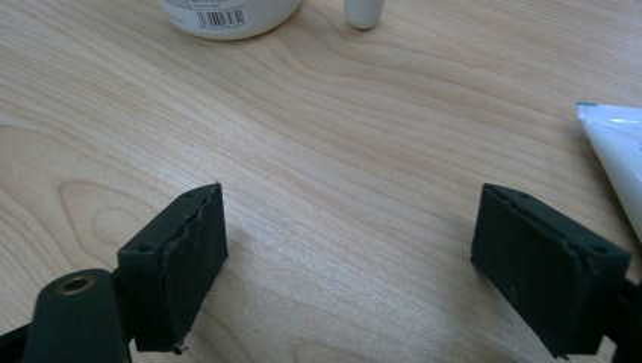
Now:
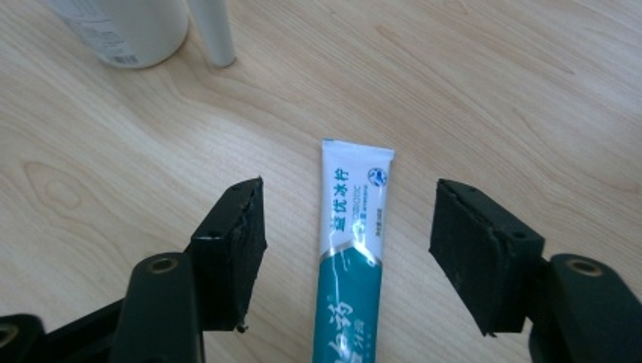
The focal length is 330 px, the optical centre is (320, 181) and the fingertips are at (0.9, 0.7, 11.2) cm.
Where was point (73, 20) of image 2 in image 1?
out of view
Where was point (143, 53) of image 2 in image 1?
[251, 7]
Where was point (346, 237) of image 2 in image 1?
out of view
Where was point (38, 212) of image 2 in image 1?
[74, 263]
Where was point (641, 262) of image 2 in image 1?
out of view
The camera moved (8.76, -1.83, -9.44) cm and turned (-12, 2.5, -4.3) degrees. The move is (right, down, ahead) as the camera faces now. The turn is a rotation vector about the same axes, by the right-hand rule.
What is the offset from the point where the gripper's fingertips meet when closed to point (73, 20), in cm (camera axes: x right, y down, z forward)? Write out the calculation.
In image 1: out of view, so can't triangulate
Estimated depth ≈ 18.0 cm
Right of the camera ≈ -13.6 cm
Down from the camera ≈ -8.9 cm
Offset = (right, down, depth) - fingertips = (-13.6, -8.9, 18.0) - (0.9, 0.7, 11.2) = (-14.5, -9.6, 6.8) cm
Between the fingers? no
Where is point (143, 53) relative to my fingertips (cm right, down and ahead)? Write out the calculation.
In image 1: (251, 7)
Lens distortion: small
Without the rotation = (251, 7) rotated by (12, -2.5, 4.3) degrees = (242, -103)
Shift in y = -103 - 53 = -156 px
Pixels from centre = -103 - 181 = -284 px
Depth = (focal length · move down - pixels from centre · move ahead) / shift = (330 · (-1.83) - (-284) · (-9.44)) / (-156) = (-603.9 - 2680.96) / (-156) = -3284.86 / (-156) = 21.1 cm
Right of the camera = (x - centre x) · depth / focal length = (143 - 320) · 21.1 / 330 = -11.3 cm
Down from the camera = (y - centre y) · depth / focal length = (53 - 181) · 21.1 / 330 = -8.2 cm
Offset = (right, down, depth) - fingertips = (-11.3, -8.2, 21.1) - (0.9, 0.7, 11.2) = (-12.2, -8.9, 9.9) cm
Between the fingers? no
